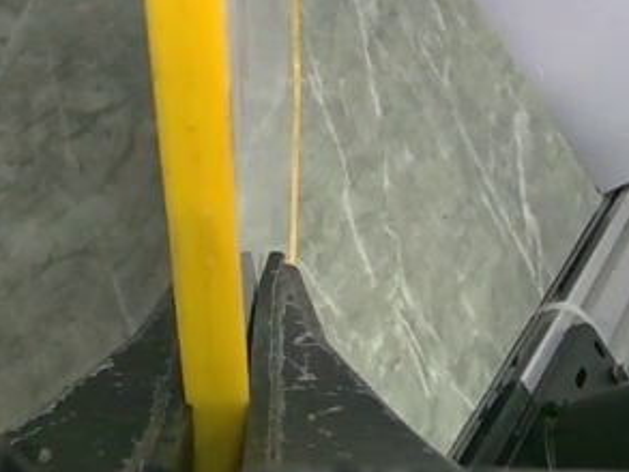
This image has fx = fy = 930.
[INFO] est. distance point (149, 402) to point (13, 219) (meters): 0.232
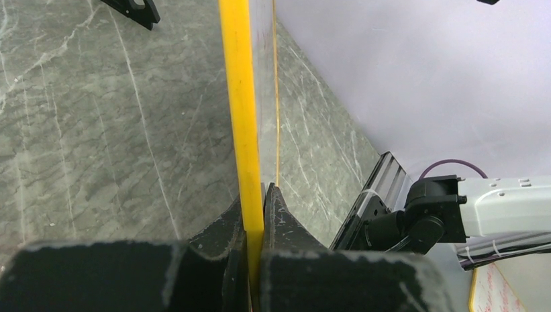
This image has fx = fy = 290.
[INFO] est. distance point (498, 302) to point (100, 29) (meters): 0.939
